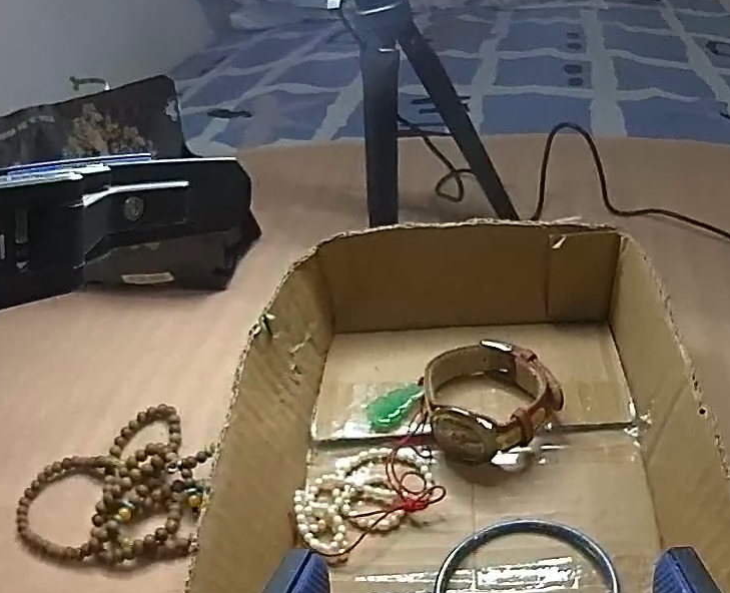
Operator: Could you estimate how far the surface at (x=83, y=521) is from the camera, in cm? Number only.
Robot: 28.6
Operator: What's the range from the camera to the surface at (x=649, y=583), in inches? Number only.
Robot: 7.9
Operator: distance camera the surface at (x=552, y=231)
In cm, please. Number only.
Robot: 30.0
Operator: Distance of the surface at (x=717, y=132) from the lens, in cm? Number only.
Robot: 52.2
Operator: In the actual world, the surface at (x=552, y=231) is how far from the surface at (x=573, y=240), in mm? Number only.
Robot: 12
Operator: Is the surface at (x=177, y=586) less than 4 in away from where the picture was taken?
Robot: Nope
